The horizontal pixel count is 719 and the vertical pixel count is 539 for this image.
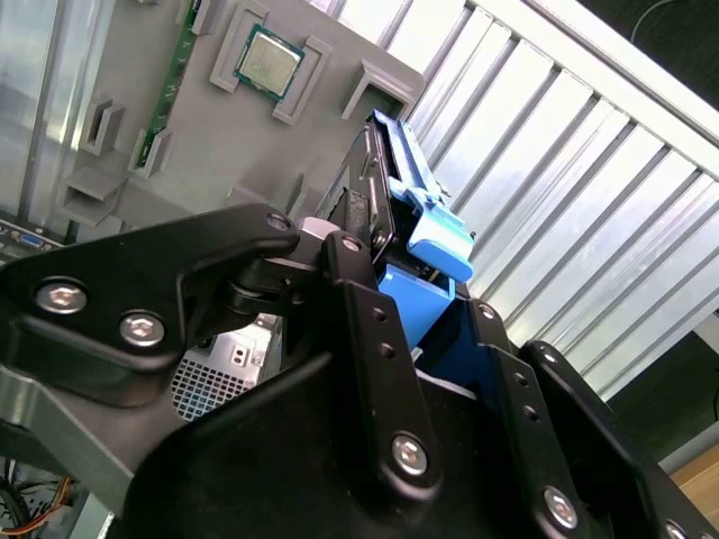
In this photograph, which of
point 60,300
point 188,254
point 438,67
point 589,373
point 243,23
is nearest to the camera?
point 60,300

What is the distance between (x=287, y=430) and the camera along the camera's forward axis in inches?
2.62

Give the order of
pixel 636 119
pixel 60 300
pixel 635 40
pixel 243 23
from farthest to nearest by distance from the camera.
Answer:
pixel 635 40 → pixel 636 119 → pixel 243 23 → pixel 60 300

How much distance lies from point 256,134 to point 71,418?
30.2 centimetres

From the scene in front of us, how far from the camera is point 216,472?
0.057m

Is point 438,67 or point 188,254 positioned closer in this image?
point 188,254

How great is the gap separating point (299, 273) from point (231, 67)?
0.825 ft

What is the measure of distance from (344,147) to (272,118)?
0.058 m

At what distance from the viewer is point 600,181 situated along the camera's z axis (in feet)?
1.215

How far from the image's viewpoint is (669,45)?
1.081m

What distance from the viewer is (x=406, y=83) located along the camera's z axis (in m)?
0.317

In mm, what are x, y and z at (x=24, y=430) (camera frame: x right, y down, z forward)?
(-52, 25, 68)

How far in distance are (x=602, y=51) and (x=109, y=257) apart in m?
0.364

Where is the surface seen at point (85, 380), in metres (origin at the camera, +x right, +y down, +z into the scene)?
(-0.039, 0.016, 0.063)

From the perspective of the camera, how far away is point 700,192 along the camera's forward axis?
379 millimetres

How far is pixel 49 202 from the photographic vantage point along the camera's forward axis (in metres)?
0.367

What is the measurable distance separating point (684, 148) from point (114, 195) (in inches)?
18.09

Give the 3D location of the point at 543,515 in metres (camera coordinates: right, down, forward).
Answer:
(0.027, 0.037, 0.065)

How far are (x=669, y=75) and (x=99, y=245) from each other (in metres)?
0.400

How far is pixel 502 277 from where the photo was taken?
41.6 centimetres

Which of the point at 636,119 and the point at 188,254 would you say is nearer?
the point at 188,254

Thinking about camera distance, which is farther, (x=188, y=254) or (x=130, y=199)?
(x=130, y=199)

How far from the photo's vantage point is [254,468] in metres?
0.059
